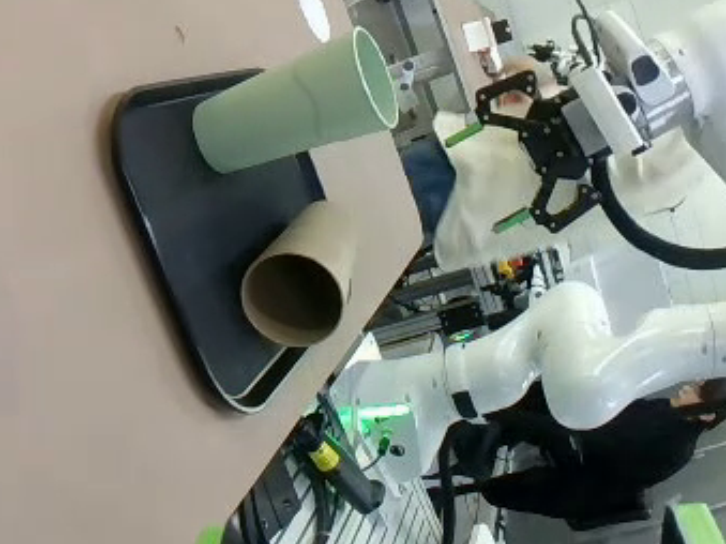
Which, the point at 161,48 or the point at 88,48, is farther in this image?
the point at 161,48

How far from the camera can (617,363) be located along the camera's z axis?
997 mm

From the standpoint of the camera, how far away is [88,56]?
524mm

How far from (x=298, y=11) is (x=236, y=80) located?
0.990ft

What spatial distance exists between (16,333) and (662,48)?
0.564m

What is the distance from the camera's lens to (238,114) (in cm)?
61.7

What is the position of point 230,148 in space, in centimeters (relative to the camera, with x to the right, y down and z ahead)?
(-11.1, -10.1, 63.2)

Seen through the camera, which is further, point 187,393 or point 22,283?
point 187,393

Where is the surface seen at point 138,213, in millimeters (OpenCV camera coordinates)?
(-157, -40, 525)

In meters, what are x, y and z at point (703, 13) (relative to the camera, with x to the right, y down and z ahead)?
(0.310, -0.237, 0.636)

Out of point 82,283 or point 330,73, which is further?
point 330,73

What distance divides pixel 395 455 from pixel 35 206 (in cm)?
80.6

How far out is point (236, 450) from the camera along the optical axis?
57.5 centimetres

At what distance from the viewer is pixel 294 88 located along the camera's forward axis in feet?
1.944

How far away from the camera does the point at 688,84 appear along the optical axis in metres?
0.633

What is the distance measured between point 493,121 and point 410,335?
2.052 m

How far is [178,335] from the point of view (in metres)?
0.549

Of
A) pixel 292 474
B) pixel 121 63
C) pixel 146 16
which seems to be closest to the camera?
pixel 121 63

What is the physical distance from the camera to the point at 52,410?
1.347ft

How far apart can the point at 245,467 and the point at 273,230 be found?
0.245 m

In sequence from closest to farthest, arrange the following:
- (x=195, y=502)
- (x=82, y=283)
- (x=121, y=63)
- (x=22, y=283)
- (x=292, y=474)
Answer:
1. (x=22, y=283)
2. (x=82, y=283)
3. (x=195, y=502)
4. (x=121, y=63)
5. (x=292, y=474)

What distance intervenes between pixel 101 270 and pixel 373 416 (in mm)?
681

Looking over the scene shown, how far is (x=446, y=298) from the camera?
2930mm
